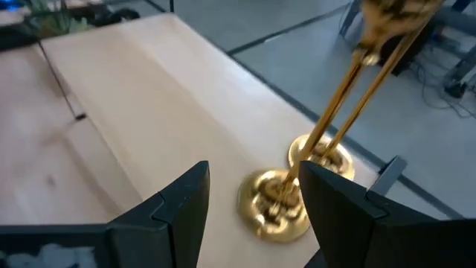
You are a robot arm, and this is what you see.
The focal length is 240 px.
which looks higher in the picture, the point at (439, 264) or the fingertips The fingertips.
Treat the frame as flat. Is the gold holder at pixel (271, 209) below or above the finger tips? Below.
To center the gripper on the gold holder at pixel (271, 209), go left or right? Right.
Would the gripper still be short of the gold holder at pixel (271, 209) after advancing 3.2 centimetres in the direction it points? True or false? True.
